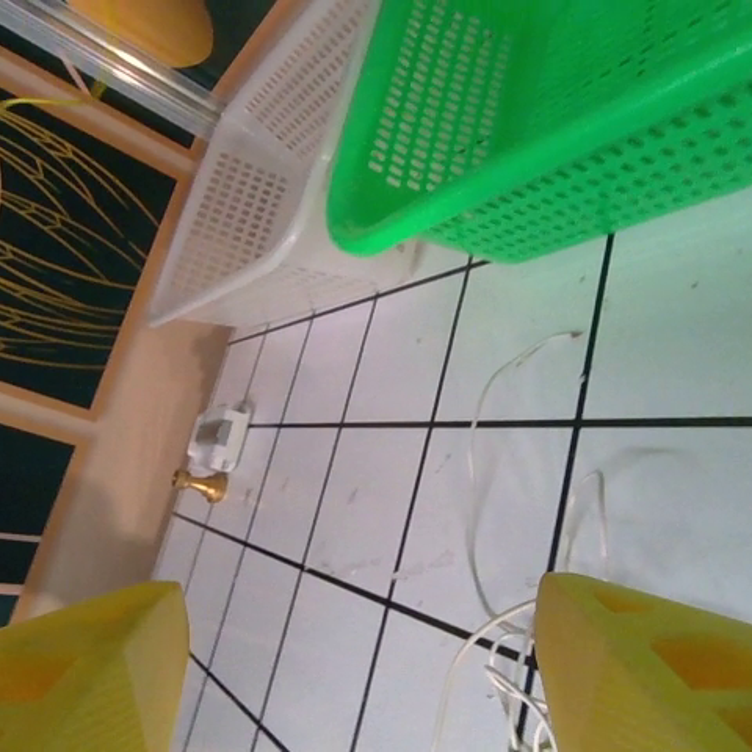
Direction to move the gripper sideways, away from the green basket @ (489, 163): left.
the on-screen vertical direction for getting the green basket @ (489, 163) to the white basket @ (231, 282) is down
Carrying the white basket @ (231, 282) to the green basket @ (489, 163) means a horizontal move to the right in the frame.
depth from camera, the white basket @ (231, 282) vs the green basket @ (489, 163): farther
